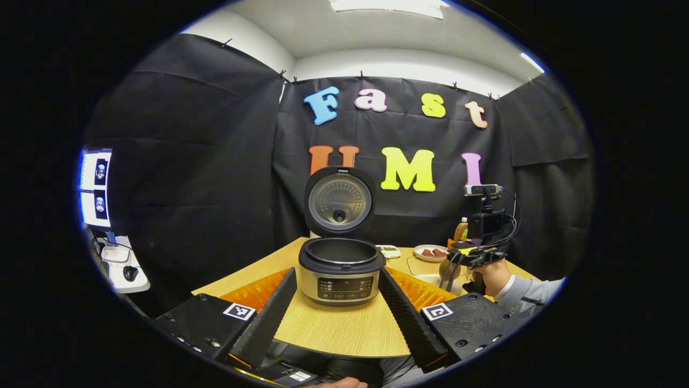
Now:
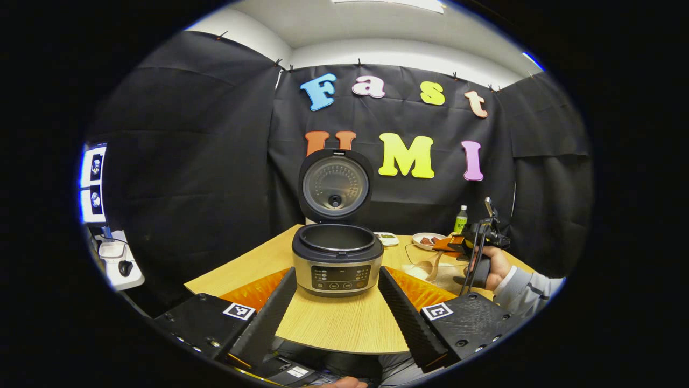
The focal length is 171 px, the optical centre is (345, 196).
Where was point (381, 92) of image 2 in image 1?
[383, 106]
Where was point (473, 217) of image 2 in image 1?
[473, 228]
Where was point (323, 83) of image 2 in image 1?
[326, 96]
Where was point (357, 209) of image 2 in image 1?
[360, 224]
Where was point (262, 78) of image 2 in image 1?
[267, 90]
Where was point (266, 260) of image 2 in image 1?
[272, 271]
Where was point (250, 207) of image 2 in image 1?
[254, 219]
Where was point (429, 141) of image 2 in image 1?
[430, 154]
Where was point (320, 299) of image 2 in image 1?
[325, 308]
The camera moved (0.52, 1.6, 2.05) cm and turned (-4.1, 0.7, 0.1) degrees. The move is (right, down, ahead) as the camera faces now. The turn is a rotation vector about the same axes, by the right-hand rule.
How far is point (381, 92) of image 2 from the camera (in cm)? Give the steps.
Same point in image 1: (383, 106)
Lens distortion: too large to triangulate
Estimated depth ≈ 90.4 cm
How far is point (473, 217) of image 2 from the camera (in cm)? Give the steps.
Same point in image 1: (473, 228)
Lens distortion: too large to triangulate
Estimated depth ≈ 88.2 cm
